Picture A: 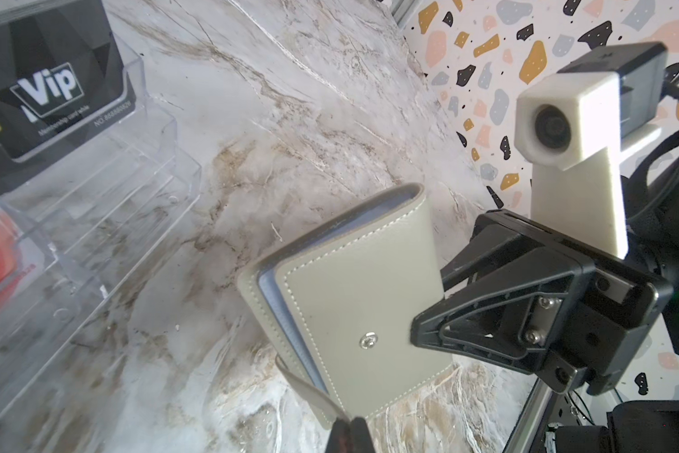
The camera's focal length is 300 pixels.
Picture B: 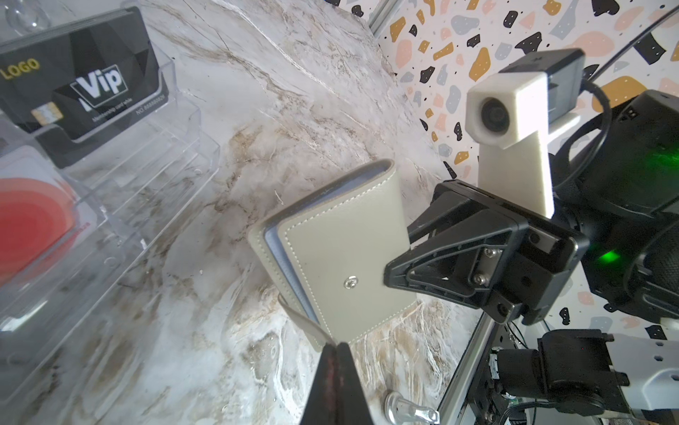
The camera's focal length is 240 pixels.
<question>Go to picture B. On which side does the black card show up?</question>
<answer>Left</answer>
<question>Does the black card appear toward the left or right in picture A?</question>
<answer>Left</answer>
